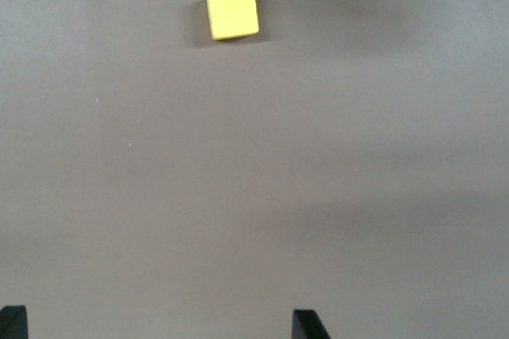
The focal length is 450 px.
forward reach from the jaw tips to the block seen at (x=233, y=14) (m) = 0.341
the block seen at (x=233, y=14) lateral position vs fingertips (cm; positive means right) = 5.6
